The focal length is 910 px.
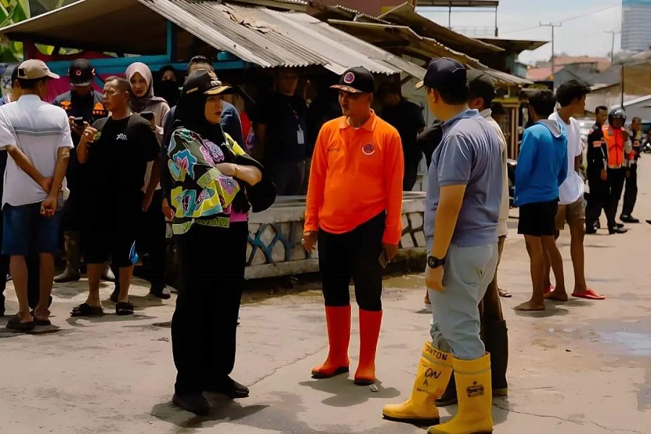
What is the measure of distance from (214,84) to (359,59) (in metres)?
6.22

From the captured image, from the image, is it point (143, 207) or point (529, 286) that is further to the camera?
point (529, 286)

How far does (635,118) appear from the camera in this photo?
18125 mm

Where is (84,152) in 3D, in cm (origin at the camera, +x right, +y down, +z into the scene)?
(-196, -52, 741)

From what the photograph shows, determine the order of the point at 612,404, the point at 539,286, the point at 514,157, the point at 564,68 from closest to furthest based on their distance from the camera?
the point at 612,404 → the point at 539,286 → the point at 514,157 → the point at 564,68

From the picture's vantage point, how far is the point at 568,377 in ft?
19.9

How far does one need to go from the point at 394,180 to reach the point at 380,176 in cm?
9

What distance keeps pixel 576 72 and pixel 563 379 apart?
6758 cm

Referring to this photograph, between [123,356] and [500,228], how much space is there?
2.68m

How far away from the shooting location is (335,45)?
451 inches

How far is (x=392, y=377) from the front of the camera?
5.92 meters

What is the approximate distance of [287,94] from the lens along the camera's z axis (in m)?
10.3

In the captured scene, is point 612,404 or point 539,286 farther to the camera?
point 539,286

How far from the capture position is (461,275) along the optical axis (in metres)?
4.58

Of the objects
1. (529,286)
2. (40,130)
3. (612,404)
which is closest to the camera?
(612,404)

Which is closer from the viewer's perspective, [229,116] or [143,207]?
[229,116]

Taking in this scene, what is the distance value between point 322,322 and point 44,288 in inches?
87.4

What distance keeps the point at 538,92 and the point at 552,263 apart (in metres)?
1.65

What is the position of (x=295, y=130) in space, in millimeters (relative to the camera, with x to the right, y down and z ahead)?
(-337, -970, 10242)

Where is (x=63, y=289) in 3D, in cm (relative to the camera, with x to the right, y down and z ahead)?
(-240, 67, 836)

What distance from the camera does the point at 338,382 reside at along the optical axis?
5746 millimetres

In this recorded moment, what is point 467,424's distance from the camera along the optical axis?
15.3 ft

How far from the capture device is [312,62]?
32.0ft
